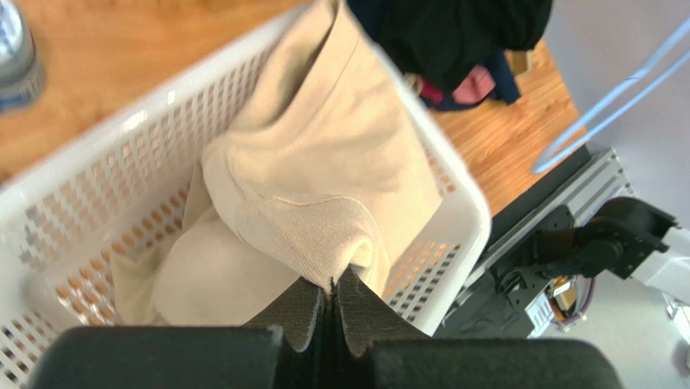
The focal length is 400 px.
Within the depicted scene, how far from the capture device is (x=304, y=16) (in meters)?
0.30

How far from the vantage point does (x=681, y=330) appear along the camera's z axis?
0.72m

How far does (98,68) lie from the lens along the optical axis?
0.33m

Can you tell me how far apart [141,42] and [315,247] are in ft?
1.09

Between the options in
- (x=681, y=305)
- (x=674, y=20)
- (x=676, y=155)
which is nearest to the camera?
(x=674, y=20)

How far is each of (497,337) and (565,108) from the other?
2.522ft

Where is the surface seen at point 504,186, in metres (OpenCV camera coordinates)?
(0.226, -0.011, 0.568)

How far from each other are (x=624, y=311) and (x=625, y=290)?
0.04 m

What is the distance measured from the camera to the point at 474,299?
0.49 m

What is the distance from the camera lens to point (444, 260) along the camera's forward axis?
366 mm

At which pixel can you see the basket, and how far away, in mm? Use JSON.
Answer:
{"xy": [450, 200], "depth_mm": 391}

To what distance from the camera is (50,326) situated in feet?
0.88

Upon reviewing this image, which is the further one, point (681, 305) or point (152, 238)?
point (681, 305)

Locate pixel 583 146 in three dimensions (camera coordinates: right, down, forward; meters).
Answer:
(0.427, -0.085, 0.719)

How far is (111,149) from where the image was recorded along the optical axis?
237 millimetres

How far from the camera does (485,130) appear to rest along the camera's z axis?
571 millimetres

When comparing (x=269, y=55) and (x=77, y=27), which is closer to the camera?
(x=269, y=55)

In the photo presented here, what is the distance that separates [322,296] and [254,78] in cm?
25.1
